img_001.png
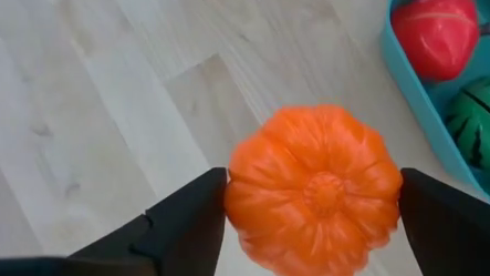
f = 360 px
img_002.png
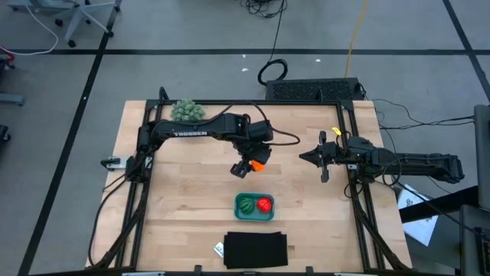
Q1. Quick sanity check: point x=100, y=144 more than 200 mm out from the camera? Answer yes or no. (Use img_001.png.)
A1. yes

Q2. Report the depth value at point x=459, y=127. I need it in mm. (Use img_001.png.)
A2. ~211 mm

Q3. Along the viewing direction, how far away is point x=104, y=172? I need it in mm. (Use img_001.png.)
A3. ~288 mm

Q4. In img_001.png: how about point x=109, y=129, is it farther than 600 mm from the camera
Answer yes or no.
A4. no

